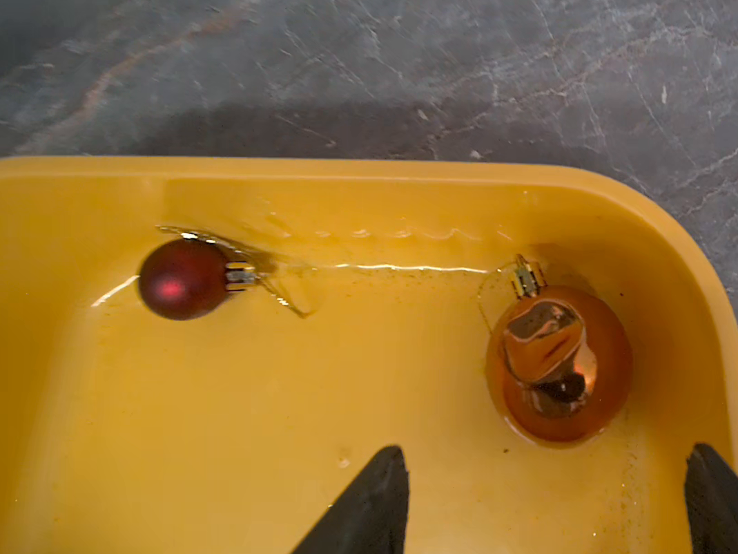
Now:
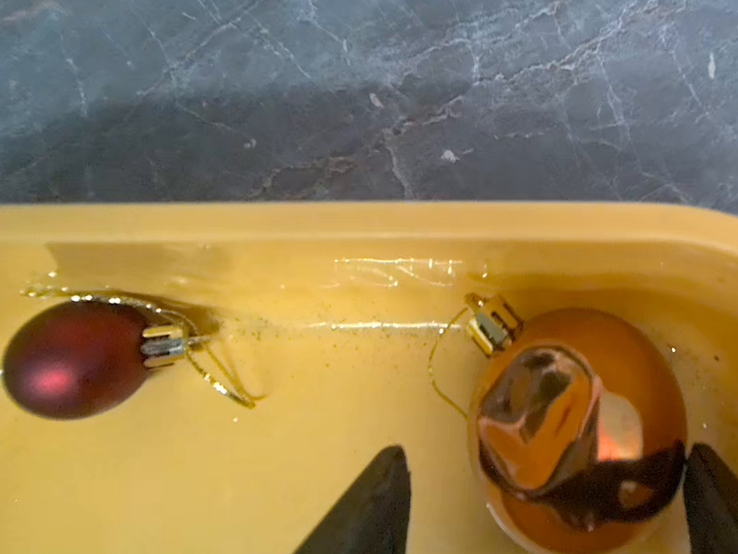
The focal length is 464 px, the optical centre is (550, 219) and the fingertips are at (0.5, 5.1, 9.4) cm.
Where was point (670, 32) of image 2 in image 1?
[635, 70]
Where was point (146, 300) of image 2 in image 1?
[231, 243]
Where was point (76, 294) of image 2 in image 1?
[185, 232]
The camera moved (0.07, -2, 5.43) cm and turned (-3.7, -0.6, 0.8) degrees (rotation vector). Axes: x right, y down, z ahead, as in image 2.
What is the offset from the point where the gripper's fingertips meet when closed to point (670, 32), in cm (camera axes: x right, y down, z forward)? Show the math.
In image 1: (635, 70)
Lens distortion: small
Corrected for the turn = (635, 70) rotated by (3.7, 0.6, -0.8) degrees = (640, 35)
Parallax in x = 640 − 670 = -30 px
Pixels from centre = 640 − 550 = 90 px
Depth = (focal length × move right − pixels from centre × move ahead) ÷ parallax = (464 × 0.07 − 90 × 5.43) ÷ (-30) = (32.48 − 488.7) ÷ (-30) = -456.22 ÷ (-30) = 15.2 cm
Right of the camera ≈ 4.0 cm
Down from the camera ≈ -5.7 cm
From the fingertips = (right, down, depth) − fingertips = (4.0, -5.7, 15.2) − (0.5, 5.1, 9.4) = (3.5, -10.8, 5.8) cm
Between the fingers? no
